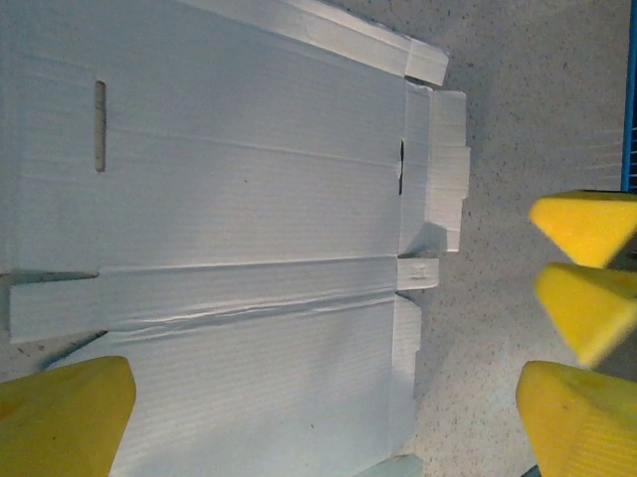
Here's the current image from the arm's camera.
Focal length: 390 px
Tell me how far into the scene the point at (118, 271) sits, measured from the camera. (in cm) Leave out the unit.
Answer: 17.8
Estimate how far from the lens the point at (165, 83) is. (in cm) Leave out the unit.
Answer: 18.6
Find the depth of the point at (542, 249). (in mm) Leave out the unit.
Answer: 431
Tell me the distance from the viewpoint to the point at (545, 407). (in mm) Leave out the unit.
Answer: 82
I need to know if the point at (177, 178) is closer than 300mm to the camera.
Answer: yes
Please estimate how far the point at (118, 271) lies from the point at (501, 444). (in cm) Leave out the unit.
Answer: 40.9
